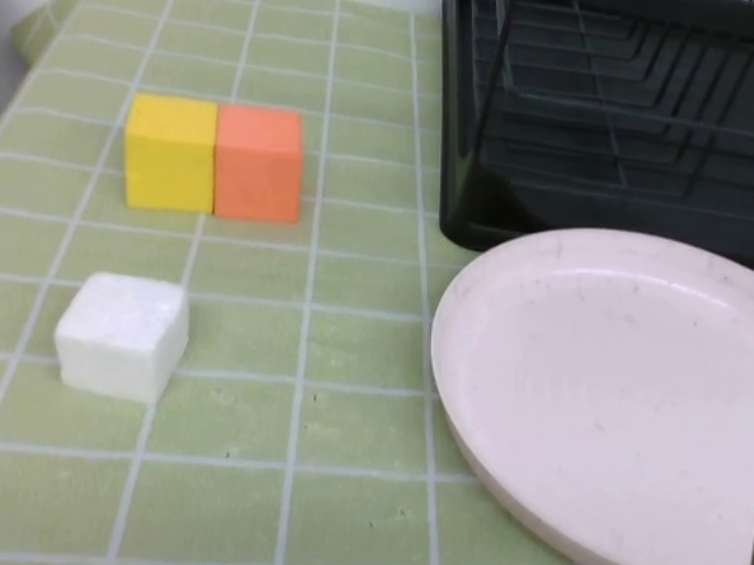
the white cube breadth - 4.3 cm
